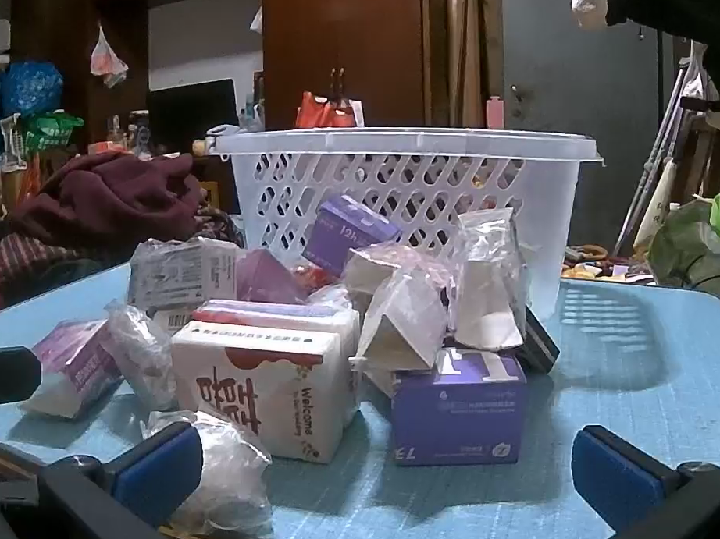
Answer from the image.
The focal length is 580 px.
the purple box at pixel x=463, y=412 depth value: 22.4 centimetres.
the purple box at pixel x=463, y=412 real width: 5.3 centimetres.
